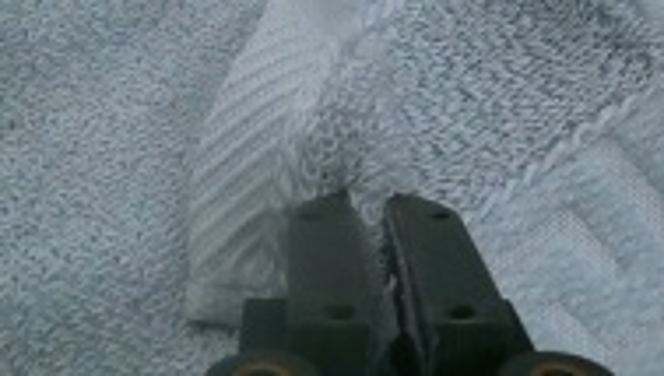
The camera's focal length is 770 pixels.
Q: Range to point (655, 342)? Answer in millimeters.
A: about 131 millimeters
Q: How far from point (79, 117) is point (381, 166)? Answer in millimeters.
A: about 51 millimeters
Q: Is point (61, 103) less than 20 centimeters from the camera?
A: yep
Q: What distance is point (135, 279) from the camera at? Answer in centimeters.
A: about 11.0 centimeters
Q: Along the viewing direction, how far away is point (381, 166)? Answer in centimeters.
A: about 13.0 centimeters
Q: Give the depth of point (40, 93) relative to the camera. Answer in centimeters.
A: about 12.4 centimeters
